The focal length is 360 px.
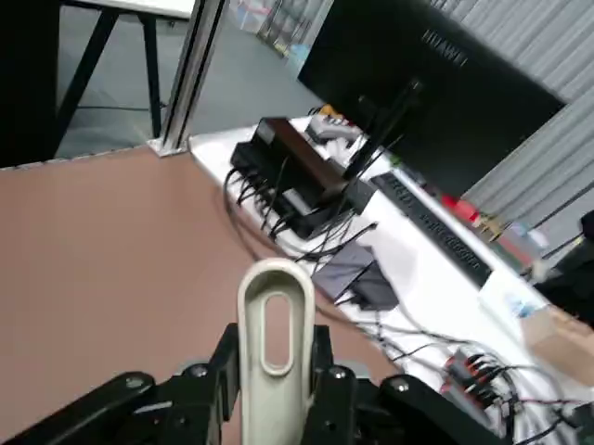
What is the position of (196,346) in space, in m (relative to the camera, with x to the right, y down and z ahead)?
(-0.145, 0.168, 0.508)

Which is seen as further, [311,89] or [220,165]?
[311,89]

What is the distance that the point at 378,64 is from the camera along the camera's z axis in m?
0.832

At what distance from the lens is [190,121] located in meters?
0.748

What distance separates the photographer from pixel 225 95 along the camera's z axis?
2684mm

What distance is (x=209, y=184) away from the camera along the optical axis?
0.753 metres

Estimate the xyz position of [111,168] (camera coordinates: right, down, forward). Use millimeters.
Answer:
(-342, -109, 657)

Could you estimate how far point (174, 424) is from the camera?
0.260 feet

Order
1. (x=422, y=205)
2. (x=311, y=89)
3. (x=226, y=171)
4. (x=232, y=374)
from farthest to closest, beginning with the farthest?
1. (x=422, y=205)
2. (x=311, y=89)
3. (x=226, y=171)
4. (x=232, y=374)

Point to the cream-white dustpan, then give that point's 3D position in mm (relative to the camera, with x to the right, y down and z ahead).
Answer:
[274,311], at (-41, 143, 609)

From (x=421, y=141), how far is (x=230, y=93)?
2188mm

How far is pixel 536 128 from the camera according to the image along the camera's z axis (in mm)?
764

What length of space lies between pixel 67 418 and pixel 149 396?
2.1 cm

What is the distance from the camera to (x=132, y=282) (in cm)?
52.7

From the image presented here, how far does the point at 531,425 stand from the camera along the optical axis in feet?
2.353

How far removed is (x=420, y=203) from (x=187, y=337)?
0.862m

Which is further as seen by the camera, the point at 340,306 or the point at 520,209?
the point at 520,209

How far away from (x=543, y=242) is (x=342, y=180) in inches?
121.55
